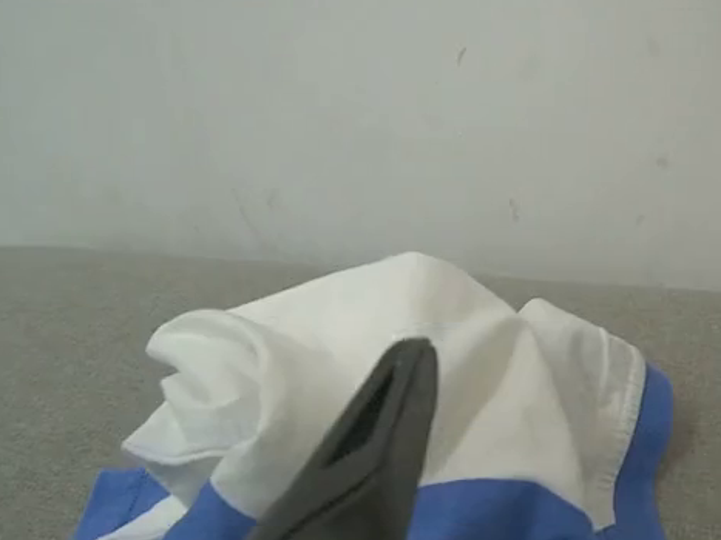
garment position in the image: x=281, y=377
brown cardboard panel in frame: N.
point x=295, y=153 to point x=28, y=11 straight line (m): 0.256
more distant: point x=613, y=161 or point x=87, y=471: point x=613, y=161
